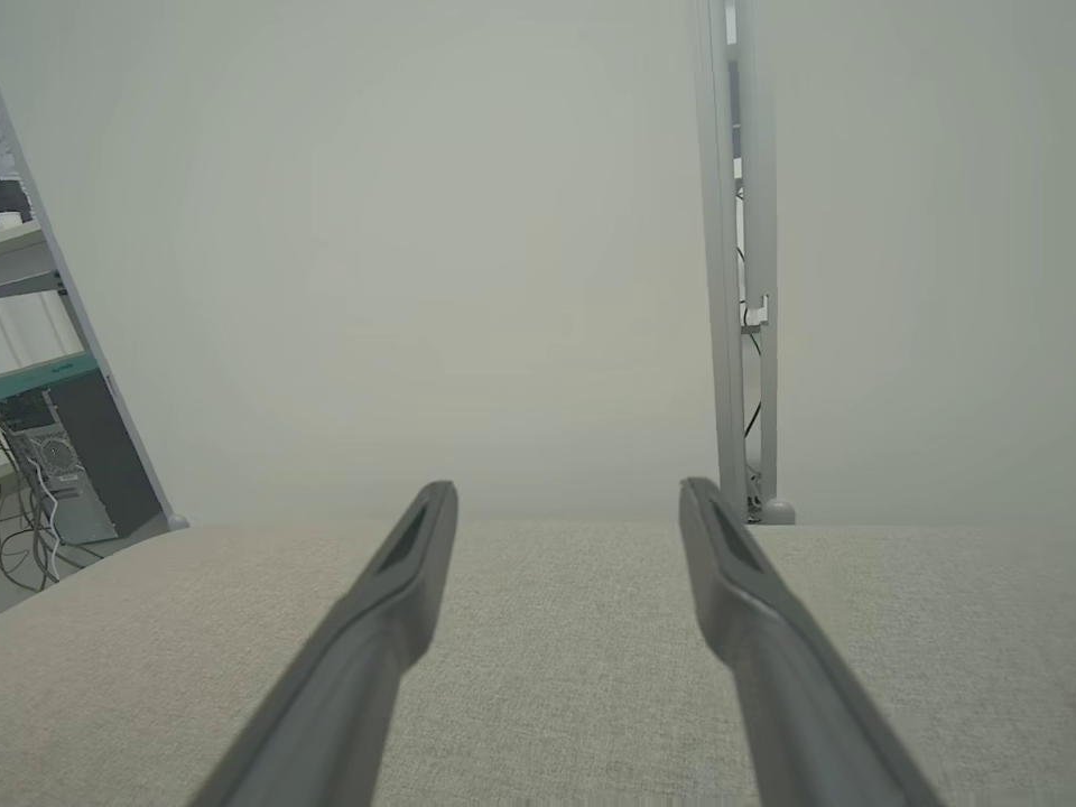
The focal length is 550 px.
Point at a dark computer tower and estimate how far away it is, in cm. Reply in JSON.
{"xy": [71, 444], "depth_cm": 132.7}
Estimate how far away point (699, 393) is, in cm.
69.2
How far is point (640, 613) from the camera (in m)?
0.35
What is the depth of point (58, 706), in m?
0.35
